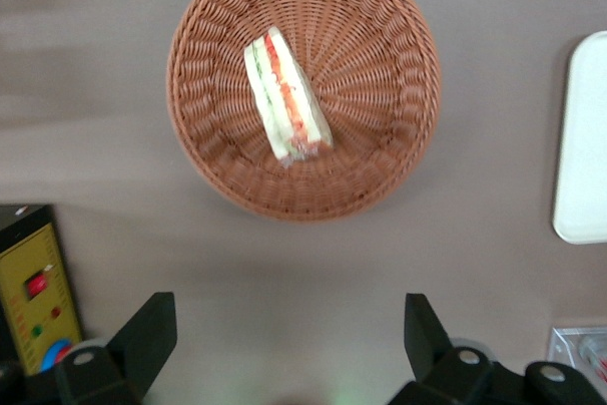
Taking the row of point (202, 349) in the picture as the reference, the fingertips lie above it.
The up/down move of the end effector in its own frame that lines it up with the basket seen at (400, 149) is 32mm up.
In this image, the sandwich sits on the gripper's left.
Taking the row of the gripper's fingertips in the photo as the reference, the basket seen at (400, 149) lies above it.
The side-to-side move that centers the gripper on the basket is 104mm right.
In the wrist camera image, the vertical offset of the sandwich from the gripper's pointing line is 87mm up.
